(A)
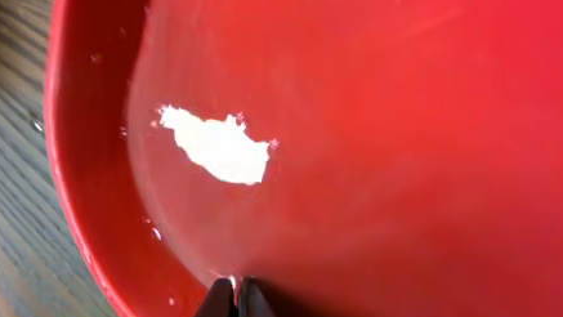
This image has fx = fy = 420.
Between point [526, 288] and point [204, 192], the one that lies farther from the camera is point [204, 192].
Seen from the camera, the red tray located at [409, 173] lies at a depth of 7 centimeters.
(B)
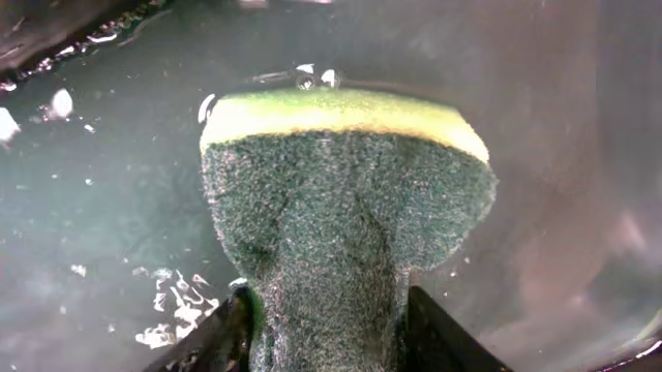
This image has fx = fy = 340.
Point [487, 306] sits 11 centimeters from the camera.
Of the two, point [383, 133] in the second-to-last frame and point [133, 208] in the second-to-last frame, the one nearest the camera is point [383, 133] in the second-to-last frame.
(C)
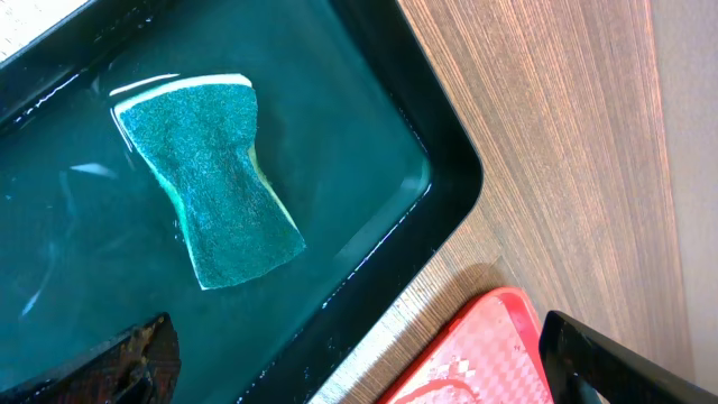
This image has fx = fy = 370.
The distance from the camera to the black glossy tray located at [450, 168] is 24 centimeters.
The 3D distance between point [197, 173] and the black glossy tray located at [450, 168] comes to 15 centimeters.
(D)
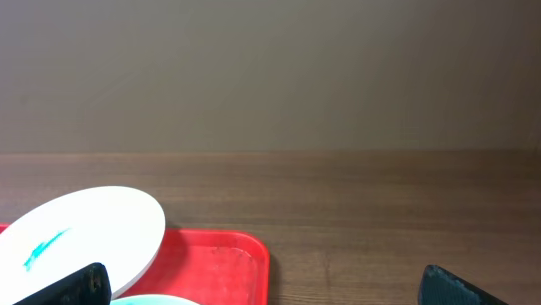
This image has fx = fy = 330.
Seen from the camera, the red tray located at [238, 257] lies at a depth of 36 centimeters.
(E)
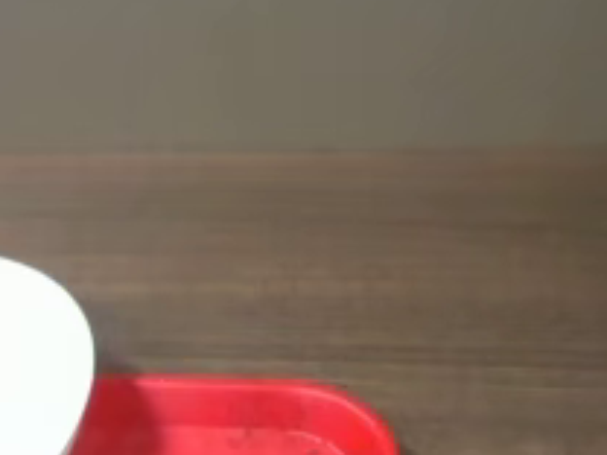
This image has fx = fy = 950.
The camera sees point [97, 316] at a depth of 47 centimeters.
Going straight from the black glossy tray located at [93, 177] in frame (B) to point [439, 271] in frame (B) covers 10 centimeters.
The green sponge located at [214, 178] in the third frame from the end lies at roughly 16 centimeters from the camera.
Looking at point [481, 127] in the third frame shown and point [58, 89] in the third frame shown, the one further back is point [481, 127] in the third frame shown.
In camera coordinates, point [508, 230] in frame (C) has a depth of 31 centimeters.
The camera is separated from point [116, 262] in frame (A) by 10 centimeters.
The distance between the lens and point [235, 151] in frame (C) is 16 centimeters.
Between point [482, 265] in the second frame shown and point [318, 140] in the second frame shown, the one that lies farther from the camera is point [482, 265] in the second frame shown.
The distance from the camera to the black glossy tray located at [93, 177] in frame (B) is 8 centimeters.
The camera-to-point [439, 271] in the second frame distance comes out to 10 centimeters.
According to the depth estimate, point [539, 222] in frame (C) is 33 centimeters from the camera.
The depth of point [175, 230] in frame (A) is 10 centimeters.
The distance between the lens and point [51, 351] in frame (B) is 10 centimeters.
